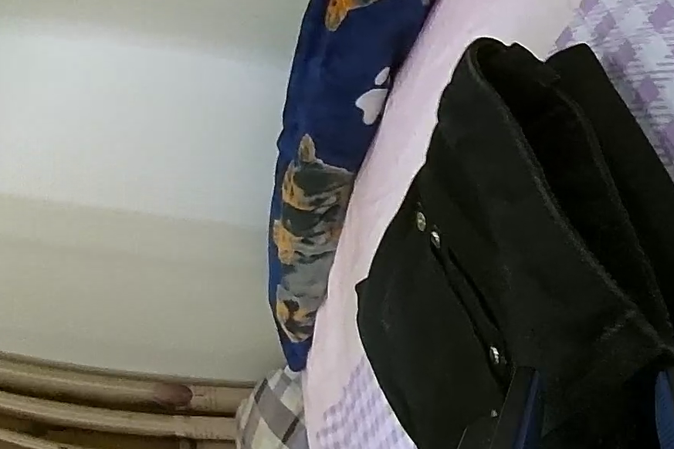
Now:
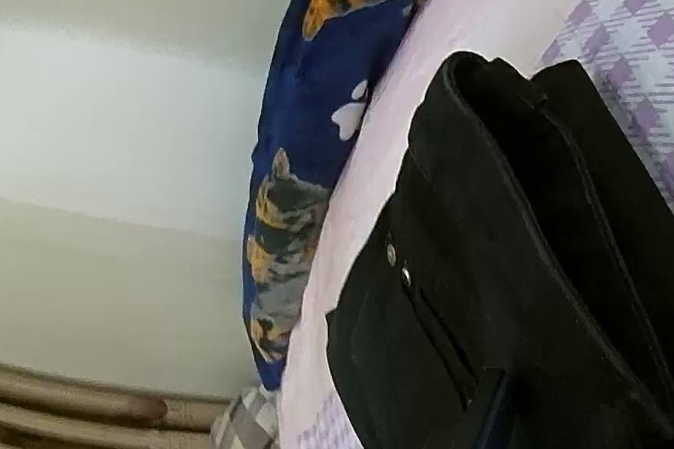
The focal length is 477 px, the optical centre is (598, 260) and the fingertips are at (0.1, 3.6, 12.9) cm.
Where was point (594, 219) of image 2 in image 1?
[605, 188]
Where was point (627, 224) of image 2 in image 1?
[632, 190]
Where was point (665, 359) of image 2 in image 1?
[666, 307]
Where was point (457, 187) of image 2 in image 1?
[480, 160]
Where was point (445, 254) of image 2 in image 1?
[471, 220]
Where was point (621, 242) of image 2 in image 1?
[628, 206]
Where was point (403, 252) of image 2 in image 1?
[432, 218]
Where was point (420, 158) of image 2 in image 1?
[448, 133]
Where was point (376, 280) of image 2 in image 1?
[405, 249]
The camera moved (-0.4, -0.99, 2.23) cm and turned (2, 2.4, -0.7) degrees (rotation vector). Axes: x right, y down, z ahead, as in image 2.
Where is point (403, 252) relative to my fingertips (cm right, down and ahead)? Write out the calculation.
Same point in image 1: (432, 218)
Lens distortion: too large to triangulate
Depth by eye ≈ 18.7 cm
Right of the camera ≈ -8.1 cm
Down from the camera ≈ -0.3 cm
From the fingertips = (right, down, depth) − fingertips = (-8.1, -0.3, 18.7) − (0.1, 3.6, 12.9) = (-8.2, -3.9, 5.8) cm
Would closing now pinch that exact spot? no
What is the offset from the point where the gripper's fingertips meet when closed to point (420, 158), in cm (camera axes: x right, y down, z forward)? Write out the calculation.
Same point in image 1: (448, 133)
Lens distortion: too large to triangulate
Depth by eye ≈ 15.9 cm
Right of the camera ≈ -6.3 cm
Down from the camera ≈ -3.6 cm
From the fingertips = (right, down, depth) − fingertips = (-6.3, -3.6, 15.9) − (0.1, 3.6, 12.9) = (-6.4, -7.2, 3.0) cm
Would closing now pinch that exact spot? no
